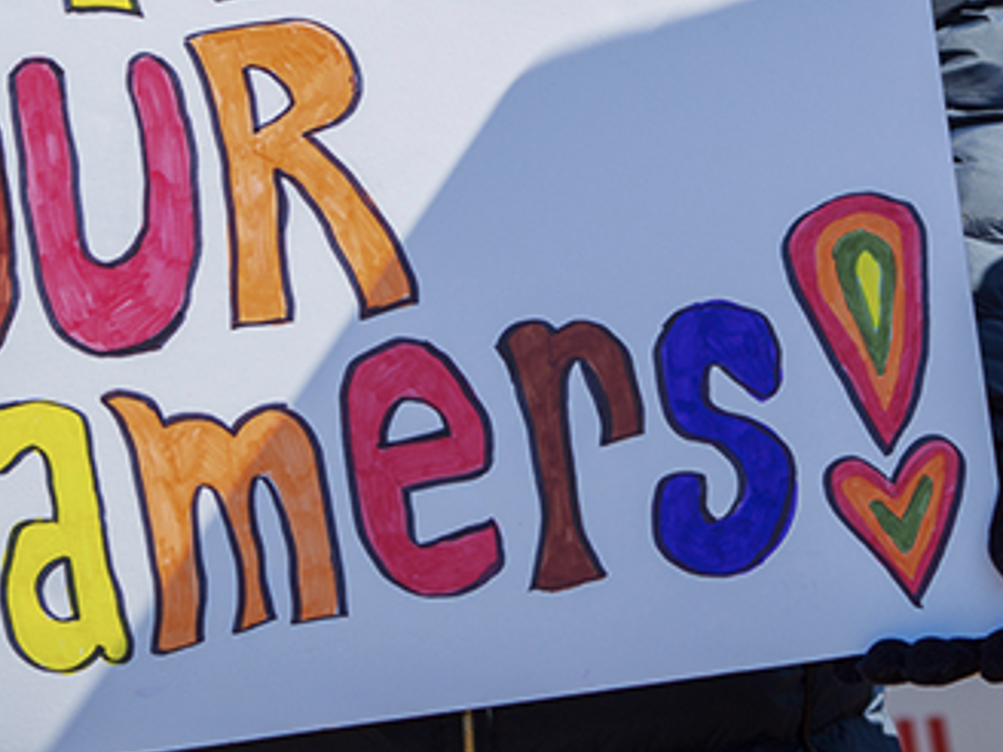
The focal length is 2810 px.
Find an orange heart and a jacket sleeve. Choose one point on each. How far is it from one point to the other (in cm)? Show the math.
Orange heart: pixel (903, 508), depth ≈ 136.9 cm
Jacket sleeve: pixel (995, 139), depth ≈ 139.6 cm
Difference in the image plane ≈ 18.9 cm
Depth difference = 139.6 − 136.9 = 2.7 cm
Distance = √(difference in the image plane² + depth difference²) = √(18.9² + 2.7²) = 19.1 cm
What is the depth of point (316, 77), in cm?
136.9
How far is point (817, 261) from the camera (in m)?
1.36
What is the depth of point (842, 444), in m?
1.37
